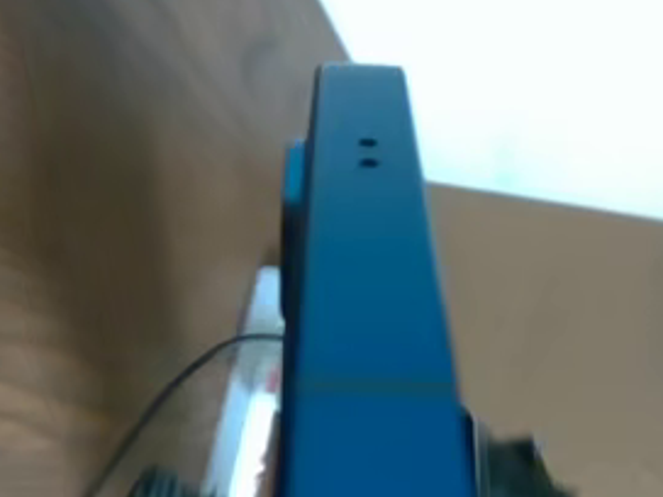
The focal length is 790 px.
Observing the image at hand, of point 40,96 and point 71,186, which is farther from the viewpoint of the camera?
point 71,186

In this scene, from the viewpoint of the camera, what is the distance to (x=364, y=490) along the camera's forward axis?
6.6 centimetres

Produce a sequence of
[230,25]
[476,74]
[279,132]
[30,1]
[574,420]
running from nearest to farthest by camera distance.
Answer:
[30,1] → [230,25] → [279,132] → [476,74] → [574,420]

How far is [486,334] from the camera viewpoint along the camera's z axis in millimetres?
984

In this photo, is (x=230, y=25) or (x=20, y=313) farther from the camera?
(x=230, y=25)

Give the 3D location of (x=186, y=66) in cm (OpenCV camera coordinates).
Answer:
(-8.2, -10.2, 45.9)

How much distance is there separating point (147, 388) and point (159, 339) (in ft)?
0.101

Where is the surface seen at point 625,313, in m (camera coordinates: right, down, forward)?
(0.353, 0.079, 0.946)

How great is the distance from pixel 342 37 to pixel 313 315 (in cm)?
63.8

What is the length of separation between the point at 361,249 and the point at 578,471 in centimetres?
90.4

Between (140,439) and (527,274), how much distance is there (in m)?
0.628

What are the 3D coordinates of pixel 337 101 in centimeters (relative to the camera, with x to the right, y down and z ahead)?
(0.1, -2.2, 12.3)

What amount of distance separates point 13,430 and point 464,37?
0.452 m

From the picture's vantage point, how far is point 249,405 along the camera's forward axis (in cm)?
59.5

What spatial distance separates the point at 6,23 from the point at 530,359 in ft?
2.539

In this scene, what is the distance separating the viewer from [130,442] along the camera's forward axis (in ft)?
1.532

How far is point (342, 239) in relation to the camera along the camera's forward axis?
0.094 metres

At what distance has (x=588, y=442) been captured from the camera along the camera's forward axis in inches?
36.04

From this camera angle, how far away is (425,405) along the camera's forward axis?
0.244ft

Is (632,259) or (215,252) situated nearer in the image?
(215,252)

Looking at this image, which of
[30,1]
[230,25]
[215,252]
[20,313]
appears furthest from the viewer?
[215,252]

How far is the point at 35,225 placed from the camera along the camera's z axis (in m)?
0.358

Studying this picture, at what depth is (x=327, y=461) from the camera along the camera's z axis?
6.8 cm
